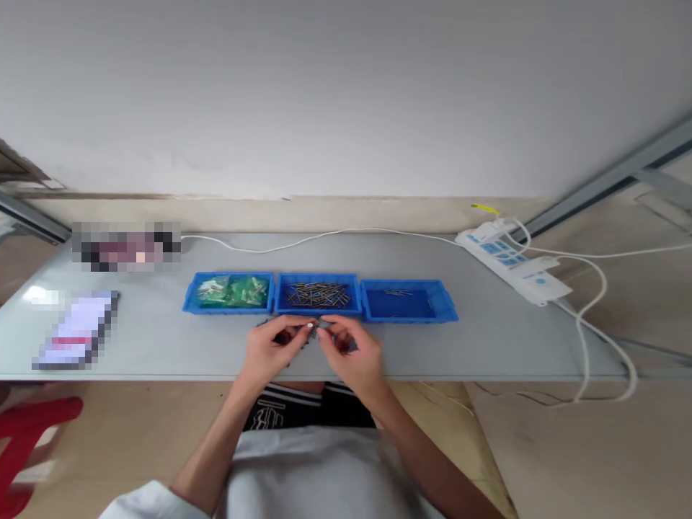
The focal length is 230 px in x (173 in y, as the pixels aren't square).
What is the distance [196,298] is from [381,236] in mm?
437

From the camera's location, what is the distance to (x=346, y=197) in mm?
464

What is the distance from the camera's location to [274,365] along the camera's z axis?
0.966 feet

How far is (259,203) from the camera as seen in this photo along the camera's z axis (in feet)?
1.448

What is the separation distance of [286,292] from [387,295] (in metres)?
0.199

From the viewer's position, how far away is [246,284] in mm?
388

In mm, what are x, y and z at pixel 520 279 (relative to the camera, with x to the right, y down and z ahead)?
(339, 52, 526)

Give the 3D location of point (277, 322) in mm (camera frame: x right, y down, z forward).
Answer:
(-99, 119, 306)

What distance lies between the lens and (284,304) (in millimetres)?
404

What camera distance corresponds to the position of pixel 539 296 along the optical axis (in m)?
0.519

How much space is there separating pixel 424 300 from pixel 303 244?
0.965 ft

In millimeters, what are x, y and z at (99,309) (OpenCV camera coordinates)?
(-451, 123, 337)

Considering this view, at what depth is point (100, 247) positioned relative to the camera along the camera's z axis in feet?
1.126

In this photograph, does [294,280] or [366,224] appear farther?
[366,224]

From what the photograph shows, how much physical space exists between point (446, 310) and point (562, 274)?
1.471 feet

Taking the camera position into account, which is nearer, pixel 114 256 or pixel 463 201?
pixel 114 256

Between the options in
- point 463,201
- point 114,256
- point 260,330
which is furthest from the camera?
point 463,201

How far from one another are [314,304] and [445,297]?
0.752 feet

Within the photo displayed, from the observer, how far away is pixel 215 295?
0.356 m

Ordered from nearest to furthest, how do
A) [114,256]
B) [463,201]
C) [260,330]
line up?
[260,330]
[114,256]
[463,201]

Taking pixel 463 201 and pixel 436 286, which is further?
pixel 463 201

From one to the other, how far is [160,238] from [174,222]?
0.057 metres

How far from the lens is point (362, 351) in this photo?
305 millimetres
